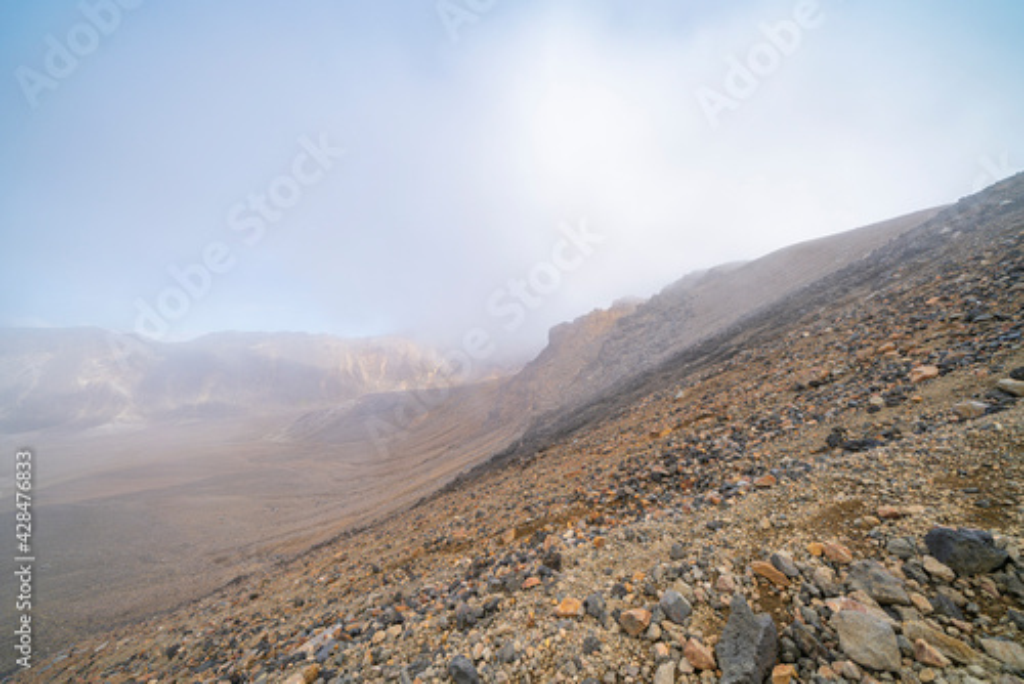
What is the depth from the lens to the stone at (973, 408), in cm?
370.1
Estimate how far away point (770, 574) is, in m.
2.582
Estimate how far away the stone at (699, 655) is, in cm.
219.5
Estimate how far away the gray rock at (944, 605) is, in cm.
202.4
